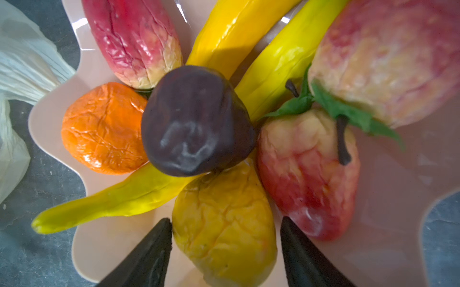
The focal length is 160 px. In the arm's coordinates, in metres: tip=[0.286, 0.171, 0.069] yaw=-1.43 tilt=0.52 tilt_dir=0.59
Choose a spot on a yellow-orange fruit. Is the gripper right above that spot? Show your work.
Yellow-orange fruit: pixel (224, 198)
Spot straight below the gripper: (224, 229)
Error right in the image ≈ 0.003 m
Error up in the image ≈ 0.020 m
Image right, in the arm's axes = (cos(yaw), sin(yaw)) = (cos(-1.43), sin(-1.43)) = (0.140, -0.990)
Image up, in the arm's axes = (-sin(yaw), cos(yaw)) = (0.990, 0.140)
Move = error right · image right + error up · image up = 0.003 · (0.140, -0.990) + 0.020 · (0.990, 0.140) = (0.020, 0.000) m
Target = tip + move = (0.286, 0.171) + (0.020, 0.000) = (0.306, 0.171) m
Length of the move = √(0.020² + 0.000²) = 0.02000 m
Lined up (within 0.02 m)? 0.02000 ≥ 0.02, so no
